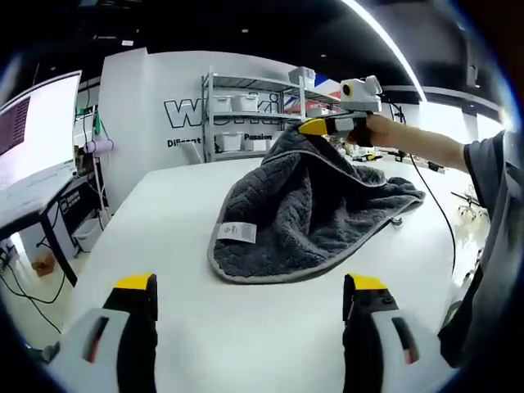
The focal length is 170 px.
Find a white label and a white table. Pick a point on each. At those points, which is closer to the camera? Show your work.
White label: pixel (238, 232), depth ≈ 21.2 cm
White table: pixel (164, 221), depth ≈ 30.2 cm
Depths: 21.2 < 30.2
Answer: white label
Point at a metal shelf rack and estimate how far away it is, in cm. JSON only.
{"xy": [246, 115], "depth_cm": 208.4}
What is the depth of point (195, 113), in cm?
233.5
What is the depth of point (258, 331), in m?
0.111
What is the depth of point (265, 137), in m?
3.032
